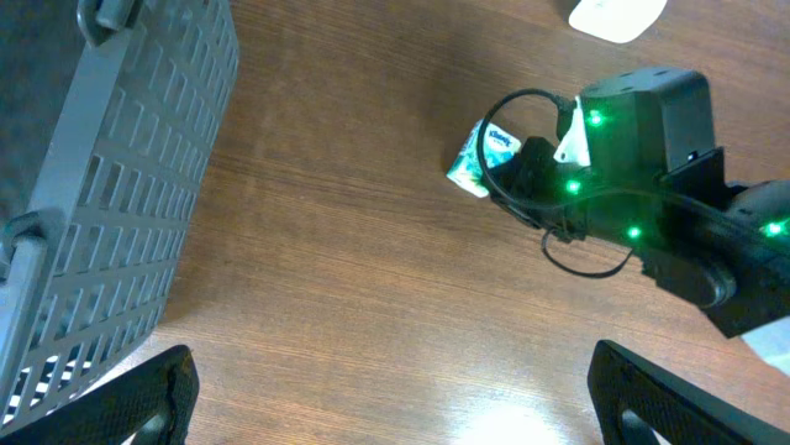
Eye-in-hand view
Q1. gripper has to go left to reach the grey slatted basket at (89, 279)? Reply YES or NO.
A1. YES

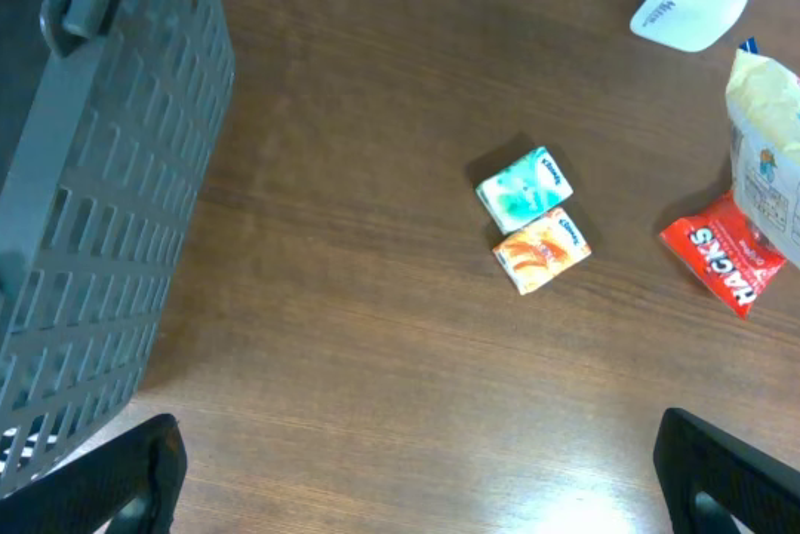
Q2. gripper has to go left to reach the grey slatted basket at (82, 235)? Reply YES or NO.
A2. YES

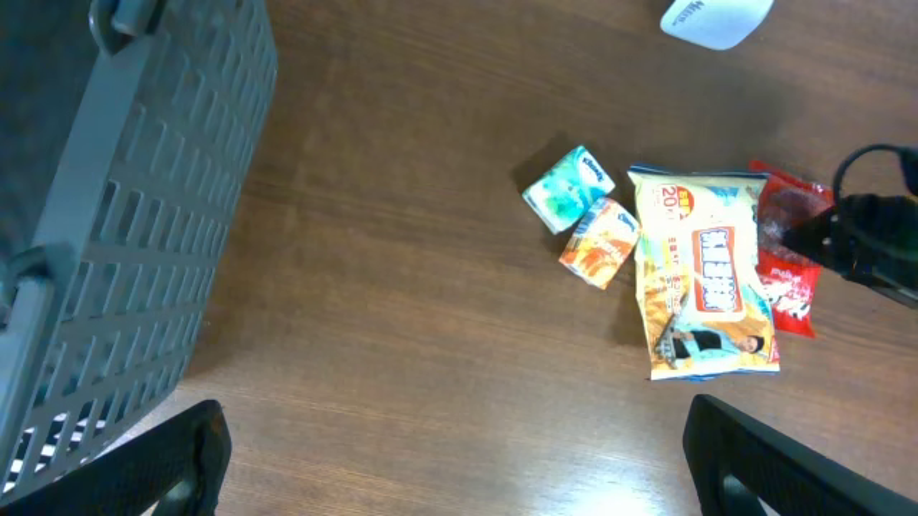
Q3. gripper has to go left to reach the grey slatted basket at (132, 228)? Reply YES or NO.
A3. YES

